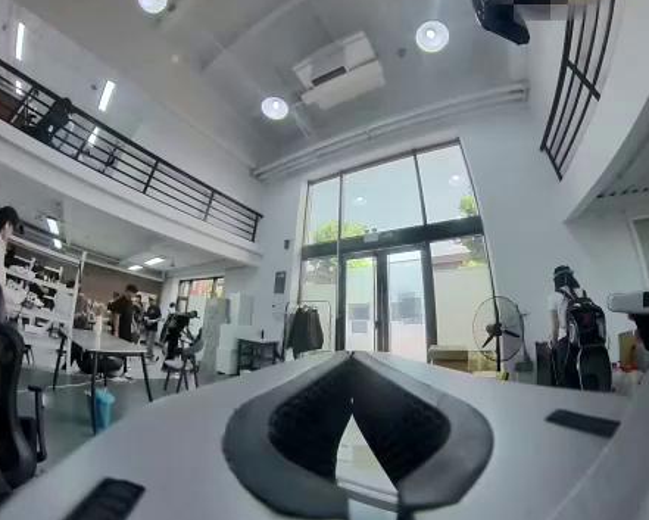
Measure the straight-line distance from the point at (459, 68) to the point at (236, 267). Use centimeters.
620.6 centimeters
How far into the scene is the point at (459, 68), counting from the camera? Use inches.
108.3 inches
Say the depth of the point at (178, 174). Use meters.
3.512 meters
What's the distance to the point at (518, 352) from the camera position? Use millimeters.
1995 millimeters
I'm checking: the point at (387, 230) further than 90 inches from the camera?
yep
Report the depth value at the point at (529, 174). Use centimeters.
233.1 centimeters
